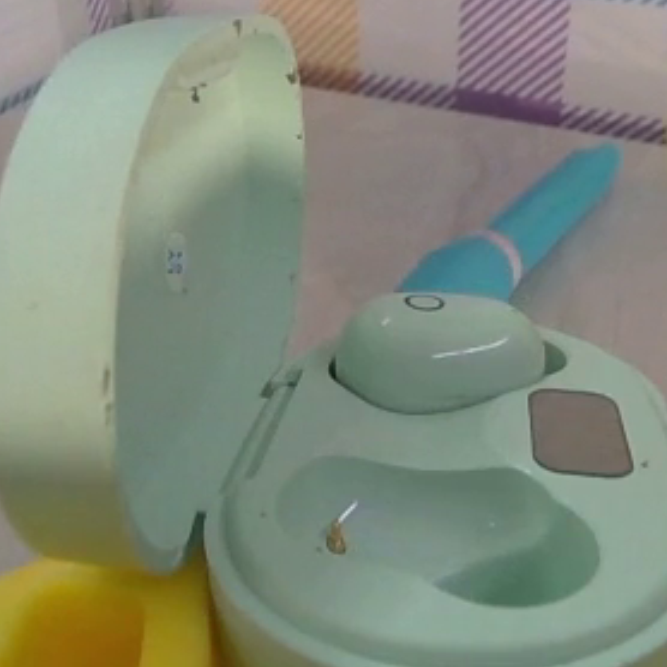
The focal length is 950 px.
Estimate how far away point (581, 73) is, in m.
0.737
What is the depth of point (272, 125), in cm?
9.5
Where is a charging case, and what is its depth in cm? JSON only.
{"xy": [471, 577], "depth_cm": 6.7}
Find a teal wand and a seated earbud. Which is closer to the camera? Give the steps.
Teal wand: at (519, 236), depth ≈ 48.1 cm
Seated earbud: at (435, 349), depth ≈ 8.5 cm
Comparison: 8.5 < 48.1
Answer: seated earbud
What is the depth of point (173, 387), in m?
0.072
